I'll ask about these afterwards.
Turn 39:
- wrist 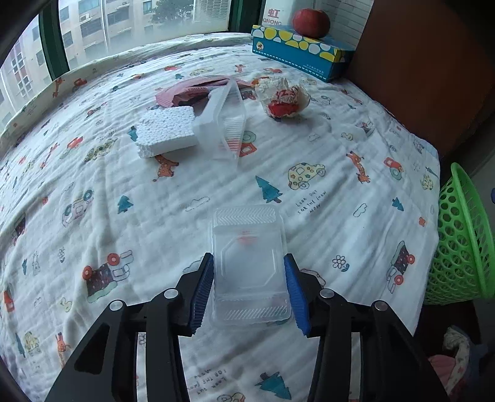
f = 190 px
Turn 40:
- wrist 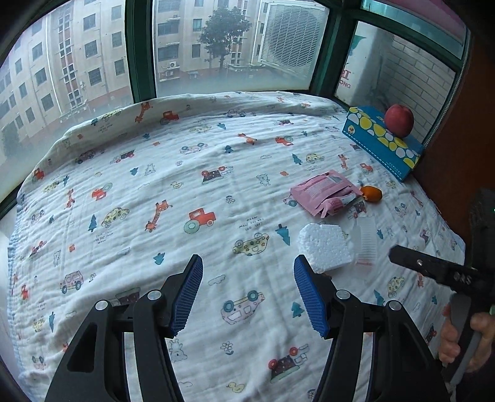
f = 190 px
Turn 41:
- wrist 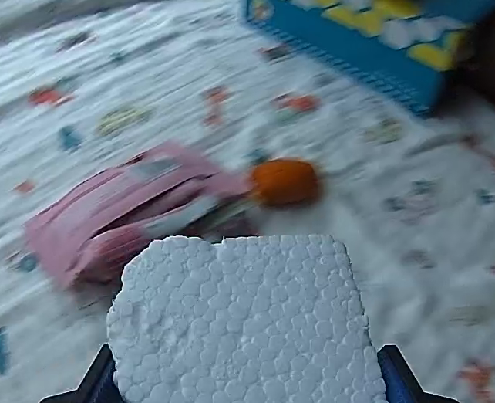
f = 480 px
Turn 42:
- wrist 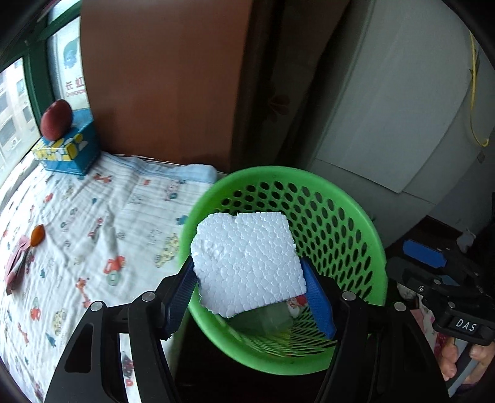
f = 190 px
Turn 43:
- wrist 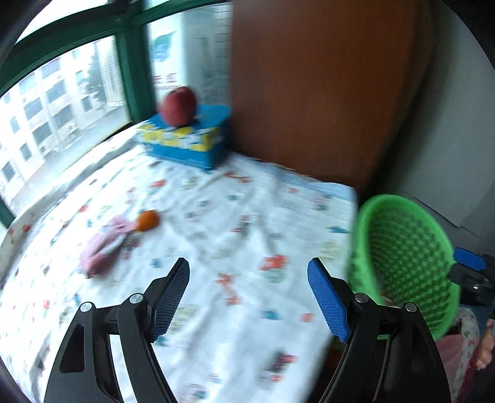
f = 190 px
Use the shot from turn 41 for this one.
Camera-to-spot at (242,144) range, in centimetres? Around 34.6 cm.
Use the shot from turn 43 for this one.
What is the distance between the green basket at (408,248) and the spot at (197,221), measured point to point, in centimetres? Around 45.2 cm.
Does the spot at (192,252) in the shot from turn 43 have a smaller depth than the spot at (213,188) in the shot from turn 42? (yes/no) No.
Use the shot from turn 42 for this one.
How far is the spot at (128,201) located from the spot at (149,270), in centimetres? Around 12.5 cm.
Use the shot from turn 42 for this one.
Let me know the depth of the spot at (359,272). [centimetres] Around 24.2 cm.
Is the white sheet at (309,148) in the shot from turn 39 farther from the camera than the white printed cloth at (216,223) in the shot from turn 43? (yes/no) No.
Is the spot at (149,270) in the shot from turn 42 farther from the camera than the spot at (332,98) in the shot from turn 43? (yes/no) No.
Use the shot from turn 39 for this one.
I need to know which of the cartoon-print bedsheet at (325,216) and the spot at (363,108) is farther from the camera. The spot at (363,108).
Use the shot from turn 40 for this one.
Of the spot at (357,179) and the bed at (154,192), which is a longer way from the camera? The spot at (357,179).
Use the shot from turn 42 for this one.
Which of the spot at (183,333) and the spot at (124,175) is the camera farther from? The spot at (124,175).
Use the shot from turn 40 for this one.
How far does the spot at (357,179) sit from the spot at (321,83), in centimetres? Around 46.9 cm.
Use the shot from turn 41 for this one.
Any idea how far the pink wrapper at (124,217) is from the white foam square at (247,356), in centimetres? Around 17.4 cm.
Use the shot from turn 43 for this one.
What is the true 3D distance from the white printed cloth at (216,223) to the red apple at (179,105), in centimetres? Around 24.4 cm.
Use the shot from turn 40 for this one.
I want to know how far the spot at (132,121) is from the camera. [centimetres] Around 33.0 cm.
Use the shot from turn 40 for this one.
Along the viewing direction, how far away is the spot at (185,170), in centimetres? Around 29.9 cm.
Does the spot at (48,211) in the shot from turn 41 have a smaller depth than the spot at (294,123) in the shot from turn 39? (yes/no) No.
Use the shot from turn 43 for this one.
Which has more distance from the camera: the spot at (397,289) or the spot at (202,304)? The spot at (397,289).
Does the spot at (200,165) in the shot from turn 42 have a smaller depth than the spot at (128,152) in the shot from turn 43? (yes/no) Yes.
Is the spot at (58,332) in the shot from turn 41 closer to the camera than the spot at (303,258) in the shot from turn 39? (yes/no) No.
